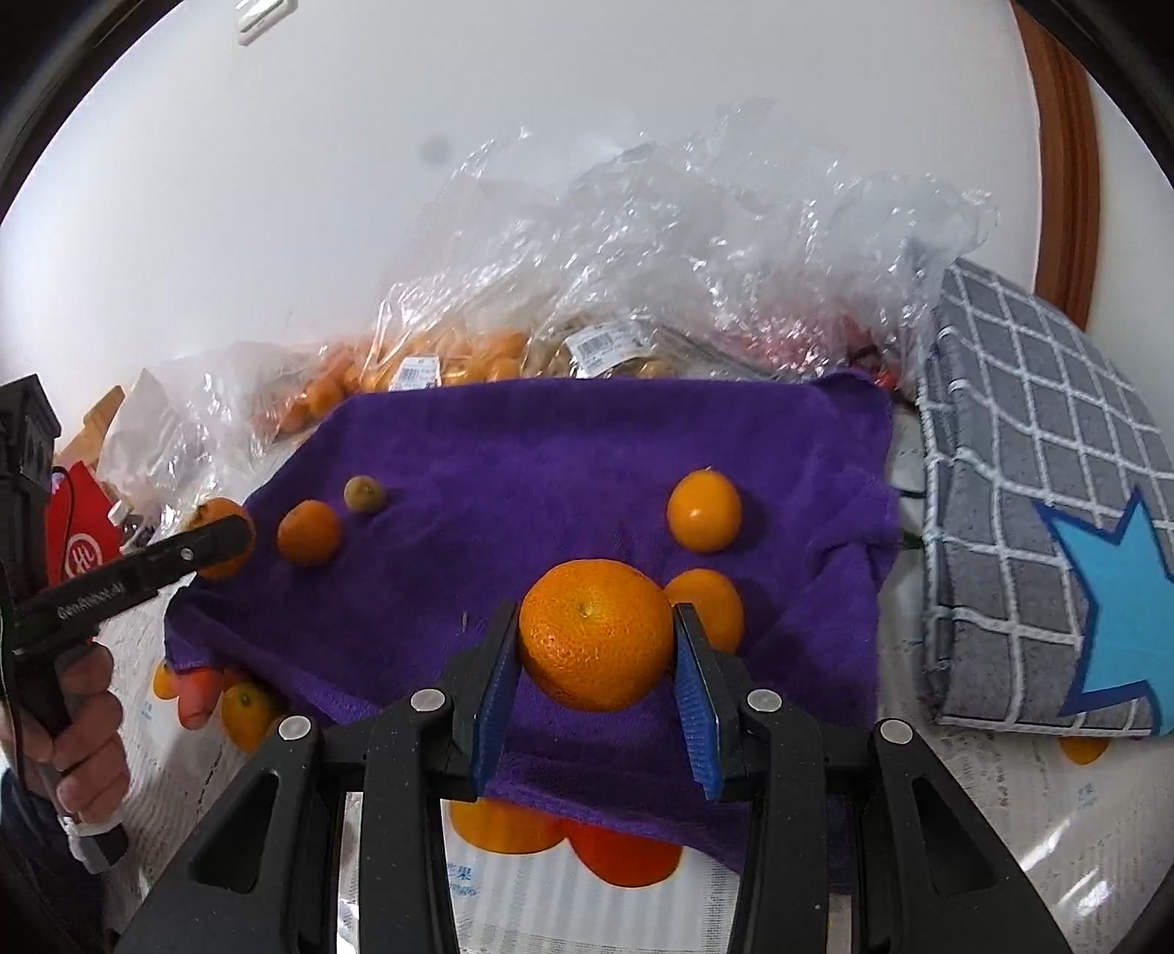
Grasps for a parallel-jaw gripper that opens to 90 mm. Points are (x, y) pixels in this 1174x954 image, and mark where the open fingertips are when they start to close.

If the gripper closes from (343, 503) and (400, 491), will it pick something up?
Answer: Yes

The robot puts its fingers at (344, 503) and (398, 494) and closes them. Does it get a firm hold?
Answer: Yes

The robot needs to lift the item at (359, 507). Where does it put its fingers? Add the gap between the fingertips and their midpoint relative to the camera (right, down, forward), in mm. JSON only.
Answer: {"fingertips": [[362, 535], [374, 474]], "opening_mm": 53, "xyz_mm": [-135, 2, 246]}

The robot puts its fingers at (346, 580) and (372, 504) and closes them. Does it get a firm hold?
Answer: No

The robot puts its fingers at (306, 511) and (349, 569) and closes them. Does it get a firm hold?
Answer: Yes

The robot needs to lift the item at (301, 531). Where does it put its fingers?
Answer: [[287, 589], [332, 505]]

